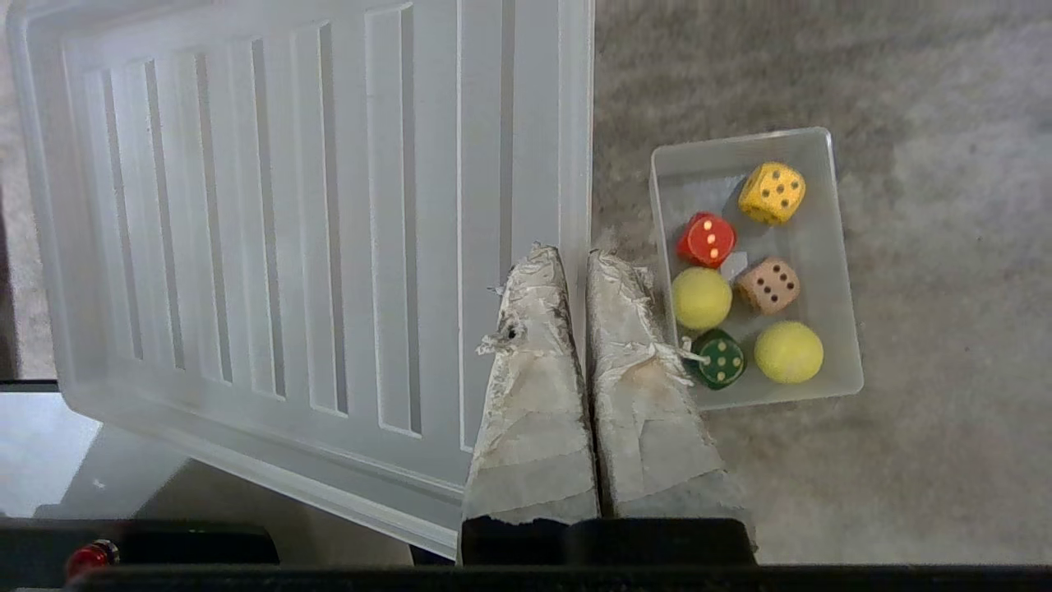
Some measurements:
> How far should the jaws open to grab the brown die at (x=768, y=286) in meters? Roughly is fine. Reply in plain English.
roughly 0.06 m
> How far should the jaws open to grab the yellow die at (x=772, y=192) in meters? Roughly is fine. Reply in plain English.
roughly 0.06 m
> How far should the jaws open to grab the red die at (x=705, y=239) in meters? Roughly is fine. Reply in plain English.
roughly 0.05 m
> How far should the jaws open to grab the green die at (x=719, y=358) in meters? Roughly is fine. Reply in plain English.
roughly 0.06 m
